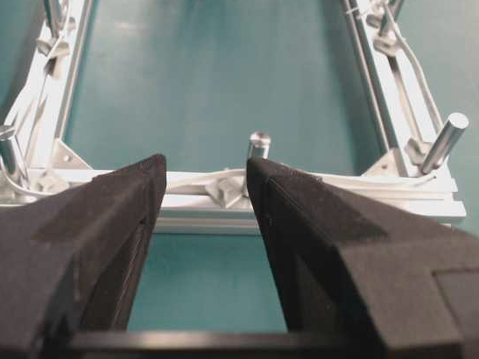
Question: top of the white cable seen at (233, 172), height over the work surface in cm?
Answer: 3.1 centimeters

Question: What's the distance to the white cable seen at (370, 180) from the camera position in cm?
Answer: 37.2 centimeters

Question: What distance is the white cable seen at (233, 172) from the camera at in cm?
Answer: 36.9 centimeters

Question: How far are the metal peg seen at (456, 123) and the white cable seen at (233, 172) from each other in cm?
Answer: 14.1 centimeters

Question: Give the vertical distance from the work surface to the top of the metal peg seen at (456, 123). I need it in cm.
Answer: 7.9 centimeters

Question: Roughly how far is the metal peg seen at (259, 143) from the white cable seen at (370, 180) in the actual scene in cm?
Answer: 9.8 centimeters

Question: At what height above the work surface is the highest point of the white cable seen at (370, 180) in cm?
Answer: 2.8 centimeters

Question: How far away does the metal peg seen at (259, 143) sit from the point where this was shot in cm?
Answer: 32.3 centimeters

